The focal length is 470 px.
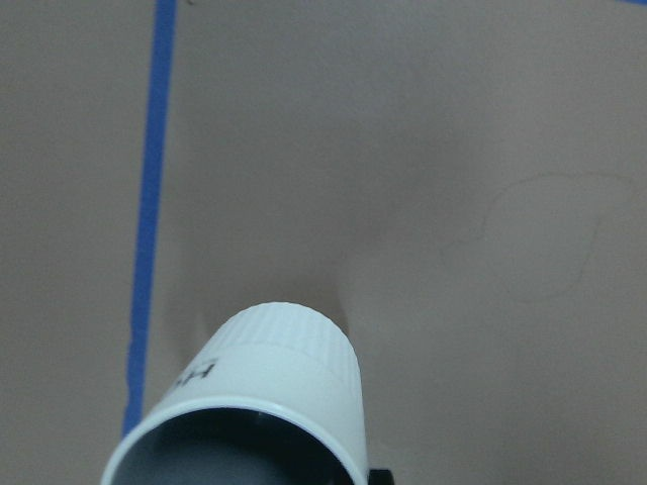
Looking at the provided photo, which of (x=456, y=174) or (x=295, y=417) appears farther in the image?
(x=456, y=174)

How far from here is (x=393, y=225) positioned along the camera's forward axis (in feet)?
0.842

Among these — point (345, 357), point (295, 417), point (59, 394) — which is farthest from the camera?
point (59, 394)

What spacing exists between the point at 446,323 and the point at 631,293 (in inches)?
4.22

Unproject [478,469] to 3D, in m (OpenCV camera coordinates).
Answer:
(0.092, 0.136, 0.278)

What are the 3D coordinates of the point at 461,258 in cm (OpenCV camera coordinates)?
(7.6, 1.0, 26.0)

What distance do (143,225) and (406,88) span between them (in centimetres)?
16.0

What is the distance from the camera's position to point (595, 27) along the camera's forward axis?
0.245 metres

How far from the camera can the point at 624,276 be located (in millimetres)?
264

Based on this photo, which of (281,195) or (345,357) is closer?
(345,357)

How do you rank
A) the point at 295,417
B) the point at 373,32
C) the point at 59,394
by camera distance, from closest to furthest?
the point at 295,417
the point at 373,32
the point at 59,394

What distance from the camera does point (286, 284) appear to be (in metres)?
0.260

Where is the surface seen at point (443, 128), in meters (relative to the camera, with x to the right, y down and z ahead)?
(0.063, -0.060, 0.250)

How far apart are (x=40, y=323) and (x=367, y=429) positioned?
195mm

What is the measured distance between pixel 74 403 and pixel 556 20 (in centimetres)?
33.8

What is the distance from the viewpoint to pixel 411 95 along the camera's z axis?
24.8cm

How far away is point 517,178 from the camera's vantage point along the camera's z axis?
0.255m

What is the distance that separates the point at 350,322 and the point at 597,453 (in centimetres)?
17.1

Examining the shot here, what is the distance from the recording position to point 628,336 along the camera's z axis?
269 millimetres

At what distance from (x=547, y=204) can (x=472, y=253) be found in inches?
1.91

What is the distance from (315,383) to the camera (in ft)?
0.528

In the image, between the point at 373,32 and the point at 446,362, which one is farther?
the point at 446,362

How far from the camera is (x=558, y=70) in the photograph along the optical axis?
24.8 cm
